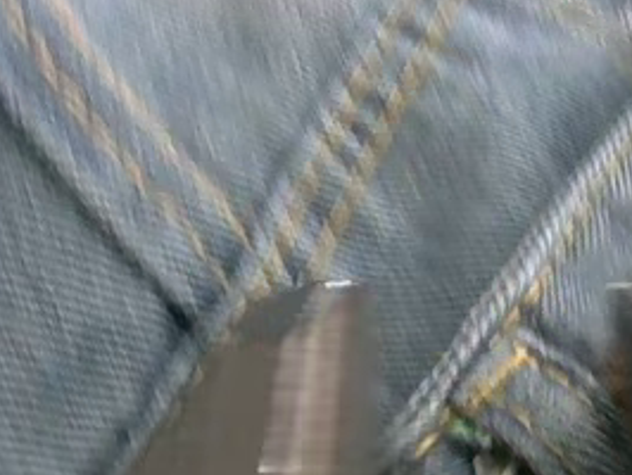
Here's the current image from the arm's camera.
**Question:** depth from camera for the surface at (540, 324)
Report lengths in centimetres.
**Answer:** 10.1 centimetres

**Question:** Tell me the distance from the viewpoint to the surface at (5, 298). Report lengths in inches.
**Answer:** 3.7 inches

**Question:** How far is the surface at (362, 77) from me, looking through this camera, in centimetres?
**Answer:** 12.4 centimetres

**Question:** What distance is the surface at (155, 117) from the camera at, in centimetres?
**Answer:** 11.1 centimetres

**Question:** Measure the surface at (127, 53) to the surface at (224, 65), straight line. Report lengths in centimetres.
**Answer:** 1.2 centimetres

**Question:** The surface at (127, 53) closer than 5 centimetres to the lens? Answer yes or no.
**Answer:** no

